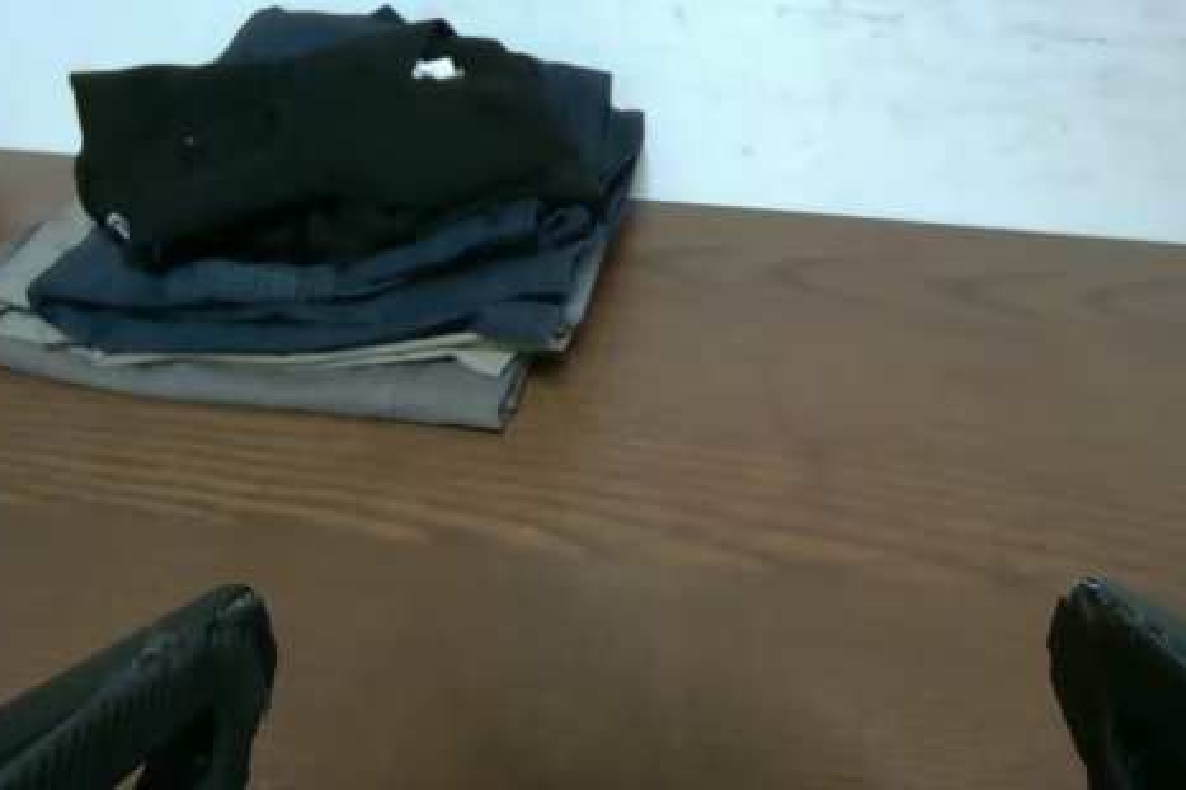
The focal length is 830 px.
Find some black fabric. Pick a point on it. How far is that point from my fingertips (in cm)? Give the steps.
Where the fingertips would meet: pixel (659, 625), depth ≈ 9.5 cm
Black fabric: pixel (295, 158), depth ≈ 37.4 cm
Ahead = object depth - fingertip depth = 37.4 - 9.5 = 27.9 cm
Right of the fingertips ≈ -16.8 cm
Down from the fingertips ≈ -11.3 cm
Total distance = √(ahead² + right² + down²) = √(27.9² + (-16.8)² + (-11.3)²) = 34.5 cm
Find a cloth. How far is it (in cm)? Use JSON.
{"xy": [433, 392], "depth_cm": 36.4}
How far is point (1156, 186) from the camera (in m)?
0.580
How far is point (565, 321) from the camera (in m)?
0.391
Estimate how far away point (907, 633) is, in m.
0.295
